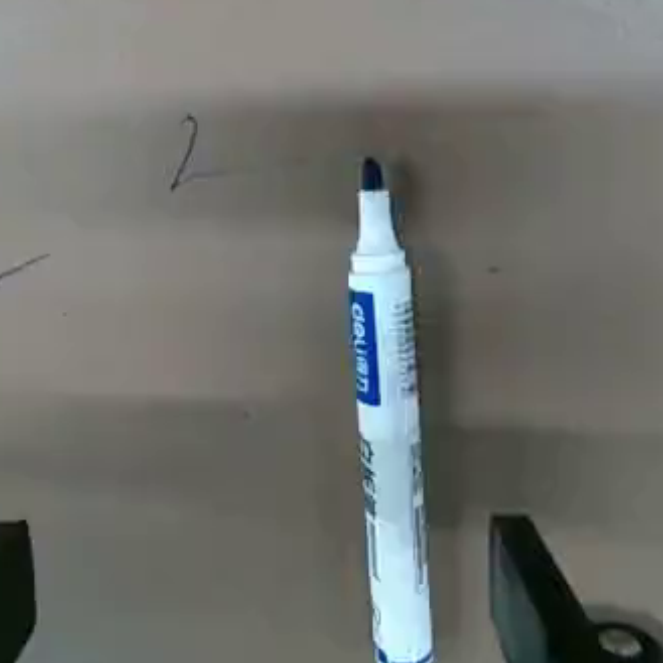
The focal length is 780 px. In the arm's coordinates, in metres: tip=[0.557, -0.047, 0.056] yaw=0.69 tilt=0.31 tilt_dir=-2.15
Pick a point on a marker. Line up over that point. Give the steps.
Marker: at (389, 468)
Going straight down, the gripper lands at: (336, 417)
Gap right in the image ≈ 0.019 m
Gap up in the image ≈ 0.001 m
Image right, in the arm's axes = (cos(yaw), sin(yaw)) = (cos(0.69), sin(0.69)) = (0.771, 0.637)
Image up, in the arm's axes = (-sin(yaw), cos(yaw)) = (-0.637, 0.771)
Move = gap right × image right + gap up × image up = 0.019 × (0.771, 0.637) + 0.001 × (-0.637, 0.771) = (0.014, 0.013) m
Target = tip + move = (0.557, -0.047) + (0.014, 0.013) = (0.571, -0.034) m
Length of the move = √(0.014² + 0.013²) = 0.019 m
Lined up before moving (within 0.02 m)? 0.019 < 0.02, so yes
